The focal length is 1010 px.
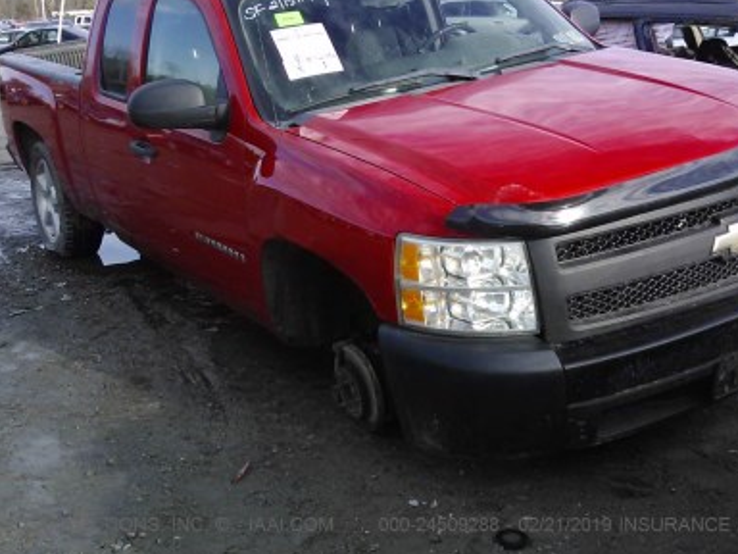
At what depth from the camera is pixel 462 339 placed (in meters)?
3.13

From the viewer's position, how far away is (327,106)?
396 cm

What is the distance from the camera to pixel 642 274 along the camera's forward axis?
124 inches

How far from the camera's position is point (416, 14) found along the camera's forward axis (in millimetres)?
4450

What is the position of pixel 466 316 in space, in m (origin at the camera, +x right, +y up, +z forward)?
(0.30, -0.12, 3.12)

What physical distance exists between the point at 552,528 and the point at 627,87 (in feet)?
5.57

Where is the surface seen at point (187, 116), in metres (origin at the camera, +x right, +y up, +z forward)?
(-0.72, 0.63, 3.98)

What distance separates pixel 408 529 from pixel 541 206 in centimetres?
120

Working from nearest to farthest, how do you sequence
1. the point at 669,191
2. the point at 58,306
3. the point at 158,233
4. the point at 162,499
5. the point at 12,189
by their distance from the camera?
the point at 669,191
the point at 162,499
the point at 158,233
the point at 58,306
the point at 12,189

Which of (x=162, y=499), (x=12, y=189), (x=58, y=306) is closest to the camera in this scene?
(x=162, y=499)

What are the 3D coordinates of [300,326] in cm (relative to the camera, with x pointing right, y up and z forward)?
(-27, -20, 404)

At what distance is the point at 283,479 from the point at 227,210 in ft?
3.72

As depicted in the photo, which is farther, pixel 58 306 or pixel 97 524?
pixel 58 306

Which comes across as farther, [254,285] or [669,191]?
[254,285]

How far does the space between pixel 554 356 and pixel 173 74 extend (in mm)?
2472

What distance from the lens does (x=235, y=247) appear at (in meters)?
4.18

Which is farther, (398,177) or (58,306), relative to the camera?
(58,306)

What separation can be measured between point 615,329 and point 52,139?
14.0 ft

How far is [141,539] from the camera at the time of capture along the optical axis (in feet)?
11.3

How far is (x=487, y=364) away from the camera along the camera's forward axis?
3.04 m

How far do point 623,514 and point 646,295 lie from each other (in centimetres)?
77

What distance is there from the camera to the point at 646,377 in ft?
10.3

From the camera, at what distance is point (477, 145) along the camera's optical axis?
3.33m
